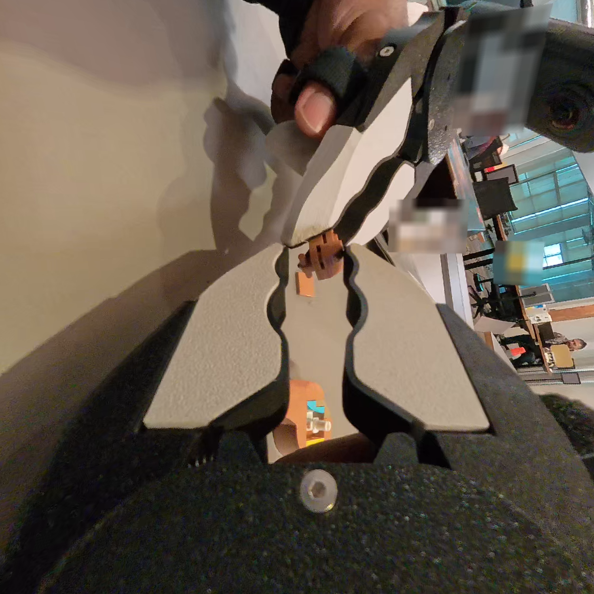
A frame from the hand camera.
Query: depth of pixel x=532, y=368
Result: The range from the camera to pixel x=532, y=368 is 463.8 cm.
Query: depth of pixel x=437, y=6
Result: The range from the camera to pixel x=437, y=6 is 412.9 cm.
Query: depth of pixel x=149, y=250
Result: The range from the camera to pixel x=149, y=250 is 14.2 cm.
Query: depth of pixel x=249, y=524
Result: The range from the camera to pixel x=249, y=524 is 4.9 cm.
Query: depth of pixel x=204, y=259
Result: The range from the camera to pixel x=204, y=259 is 16.3 cm.
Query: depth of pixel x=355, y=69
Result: The range from the camera to pixel x=355, y=69 is 13.3 cm.
